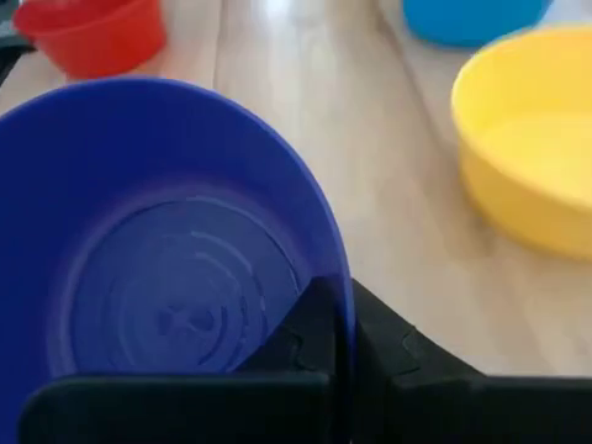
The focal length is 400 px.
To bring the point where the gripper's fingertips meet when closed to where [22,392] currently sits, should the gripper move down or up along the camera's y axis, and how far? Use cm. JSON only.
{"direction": "down", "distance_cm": 3.1}

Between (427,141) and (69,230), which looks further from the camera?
(427,141)

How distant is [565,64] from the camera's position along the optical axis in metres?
0.20

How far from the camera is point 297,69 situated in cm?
30.0

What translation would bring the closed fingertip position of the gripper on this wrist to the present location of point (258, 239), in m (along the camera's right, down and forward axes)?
(-0.024, -0.013, 0.024)

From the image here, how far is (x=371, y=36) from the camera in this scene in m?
0.31

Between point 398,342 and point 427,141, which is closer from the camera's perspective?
point 398,342

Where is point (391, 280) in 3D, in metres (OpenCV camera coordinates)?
(0.043, 0.026, 0.180)

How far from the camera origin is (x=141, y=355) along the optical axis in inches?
5.07

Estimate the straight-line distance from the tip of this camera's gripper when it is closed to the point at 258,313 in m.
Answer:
0.03

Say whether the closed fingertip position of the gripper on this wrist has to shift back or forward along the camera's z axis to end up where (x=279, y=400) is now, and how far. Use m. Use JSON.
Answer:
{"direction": "back", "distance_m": 0.076}

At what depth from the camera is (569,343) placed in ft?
0.49

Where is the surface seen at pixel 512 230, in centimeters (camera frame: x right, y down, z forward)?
(9.4, 0.3, 17.1)

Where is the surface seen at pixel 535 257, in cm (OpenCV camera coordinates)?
(10.7, 1.6, 17.5)

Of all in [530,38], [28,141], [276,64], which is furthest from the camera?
[276,64]

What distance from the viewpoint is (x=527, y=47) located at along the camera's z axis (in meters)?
0.19

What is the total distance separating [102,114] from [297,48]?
23.8 cm

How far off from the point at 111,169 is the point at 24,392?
0.07m

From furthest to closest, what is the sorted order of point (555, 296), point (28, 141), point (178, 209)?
point (555, 296) → point (178, 209) → point (28, 141)

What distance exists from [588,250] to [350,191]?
11.0 cm

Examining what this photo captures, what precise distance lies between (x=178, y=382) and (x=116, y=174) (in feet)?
0.37

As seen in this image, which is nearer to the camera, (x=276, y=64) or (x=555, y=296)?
(x=555, y=296)

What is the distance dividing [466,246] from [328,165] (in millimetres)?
88

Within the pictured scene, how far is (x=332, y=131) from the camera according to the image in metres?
0.25

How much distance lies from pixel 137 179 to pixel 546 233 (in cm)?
15.4

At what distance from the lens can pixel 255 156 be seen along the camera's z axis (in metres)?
0.11

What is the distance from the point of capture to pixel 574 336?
15.3cm
